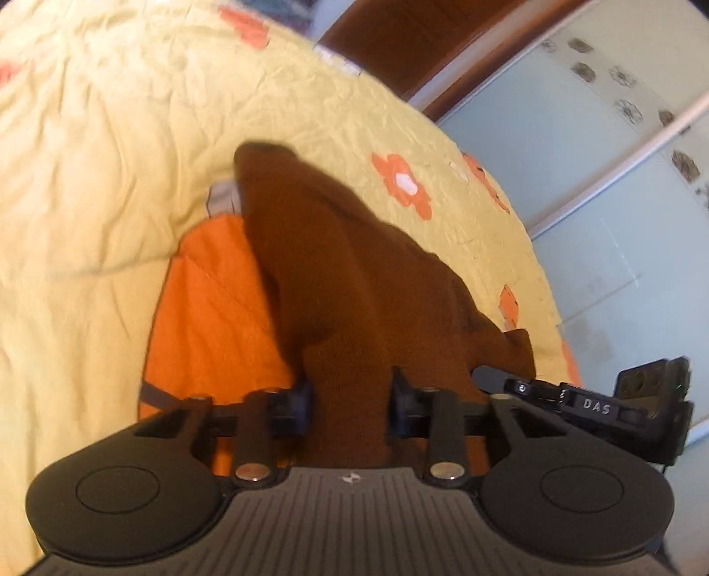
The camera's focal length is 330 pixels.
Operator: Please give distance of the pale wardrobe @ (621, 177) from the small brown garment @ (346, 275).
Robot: about 1.017 metres
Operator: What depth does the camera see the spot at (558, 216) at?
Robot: about 0.850 metres
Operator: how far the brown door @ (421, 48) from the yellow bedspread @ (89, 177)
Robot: about 2.664 metres
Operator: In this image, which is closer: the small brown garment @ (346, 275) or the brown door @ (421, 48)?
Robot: the small brown garment
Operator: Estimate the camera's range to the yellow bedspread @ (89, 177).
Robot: about 0.116 metres
